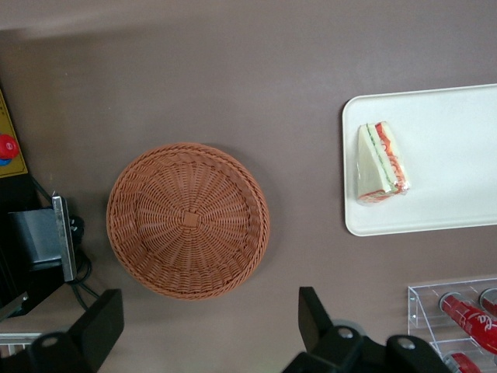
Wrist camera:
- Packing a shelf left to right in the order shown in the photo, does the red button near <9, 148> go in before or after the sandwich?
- before
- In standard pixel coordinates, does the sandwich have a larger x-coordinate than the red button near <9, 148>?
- yes
